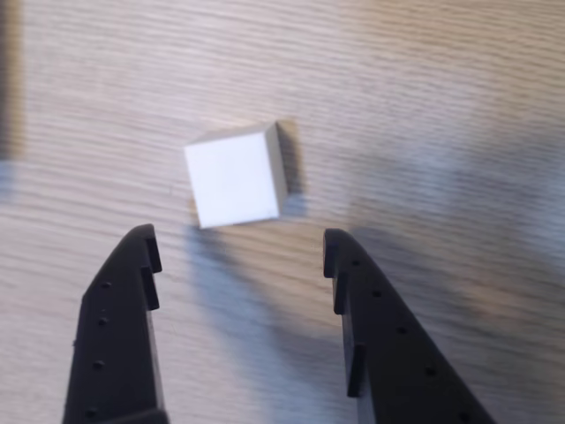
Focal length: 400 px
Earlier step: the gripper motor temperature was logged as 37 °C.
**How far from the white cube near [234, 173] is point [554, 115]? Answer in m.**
Roughly 0.123 m

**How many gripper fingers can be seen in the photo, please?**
Two fingers.

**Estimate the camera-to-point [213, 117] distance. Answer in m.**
Roughly 0.140 m

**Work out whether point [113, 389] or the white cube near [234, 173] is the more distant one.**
The white cube near [234, 173]

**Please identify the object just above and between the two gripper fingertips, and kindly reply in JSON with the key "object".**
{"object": "white cube"}

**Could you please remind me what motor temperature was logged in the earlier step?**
The gripper motor temperature was logged as 37 °C.

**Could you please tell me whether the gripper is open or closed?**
It is open.

